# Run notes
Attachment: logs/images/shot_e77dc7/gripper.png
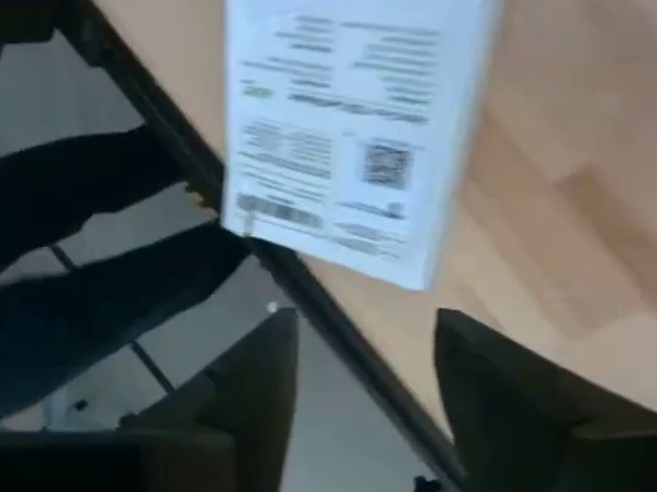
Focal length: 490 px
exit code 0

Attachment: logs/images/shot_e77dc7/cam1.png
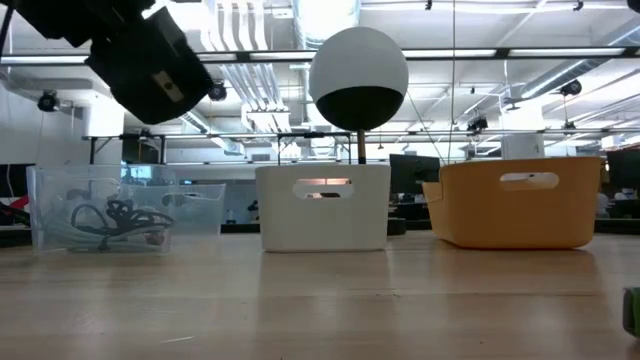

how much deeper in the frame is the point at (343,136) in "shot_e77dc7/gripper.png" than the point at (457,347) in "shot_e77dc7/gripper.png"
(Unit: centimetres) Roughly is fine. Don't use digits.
Seven centimetres.

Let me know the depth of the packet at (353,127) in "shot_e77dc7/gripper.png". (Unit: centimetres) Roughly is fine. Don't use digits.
Sixteen centimetres.

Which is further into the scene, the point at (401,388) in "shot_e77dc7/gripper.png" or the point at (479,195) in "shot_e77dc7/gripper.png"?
The point at (401,388) in "shot_e77dc7/gripper.png".

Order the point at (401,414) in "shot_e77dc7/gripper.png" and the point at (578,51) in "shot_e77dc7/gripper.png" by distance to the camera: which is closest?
The point at (578,51) in "shot_e77dc7/gripper.png".

